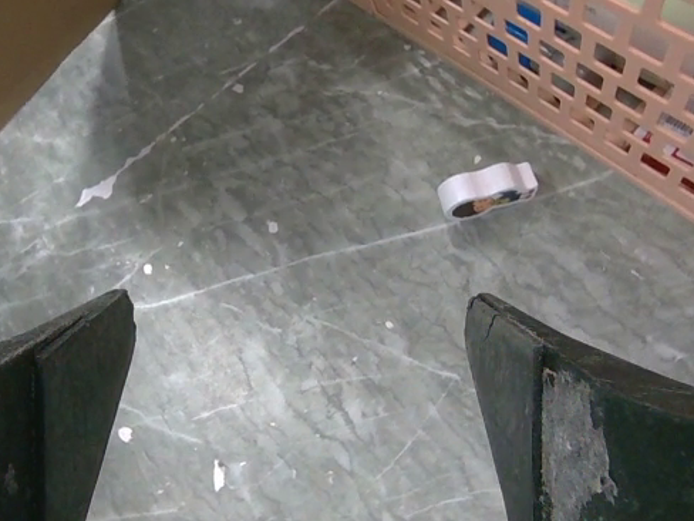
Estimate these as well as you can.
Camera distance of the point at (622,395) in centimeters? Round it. 8cm
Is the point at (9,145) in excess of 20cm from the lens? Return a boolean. true
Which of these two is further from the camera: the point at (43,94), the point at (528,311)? the point at (43,94)
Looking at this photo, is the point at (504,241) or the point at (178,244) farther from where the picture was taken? the point at (178,244)
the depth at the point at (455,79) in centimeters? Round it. 34cm
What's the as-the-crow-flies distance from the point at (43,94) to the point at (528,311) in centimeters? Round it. 42cm
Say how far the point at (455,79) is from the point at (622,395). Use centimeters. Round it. 30cm
